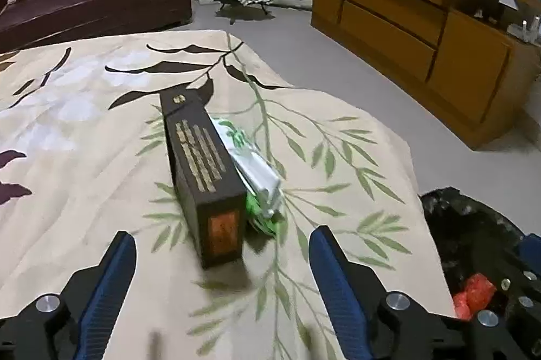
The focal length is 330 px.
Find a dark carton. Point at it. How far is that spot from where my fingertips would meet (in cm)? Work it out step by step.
Where the fingertips would meet: pixel (220, 240), depth ≈ 13.1 cm
Dark carton: pixel (204, 177), depth ≈ 14.0 cm
Ahead = object depth - fingertip depth = 14.0 - 13.1 = 0.9 cm
Right of the fingertips ≈ -0.7 cm
Down from the fingertips ≈ -2.5 cm
Distance = √(ahead² + right² + down²) = √(0.9² + (-0.7)² + (-2.5)²) = 2.7 cm
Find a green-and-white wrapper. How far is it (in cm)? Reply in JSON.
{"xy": [255, 177], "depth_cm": 17.8}
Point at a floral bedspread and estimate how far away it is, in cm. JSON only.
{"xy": [43, 179], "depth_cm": 20.6}
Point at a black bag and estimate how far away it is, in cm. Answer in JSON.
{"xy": [466, 223], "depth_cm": 30.9}
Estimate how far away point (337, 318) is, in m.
0.08
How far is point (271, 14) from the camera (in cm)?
217.9
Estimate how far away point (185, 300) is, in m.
0.15
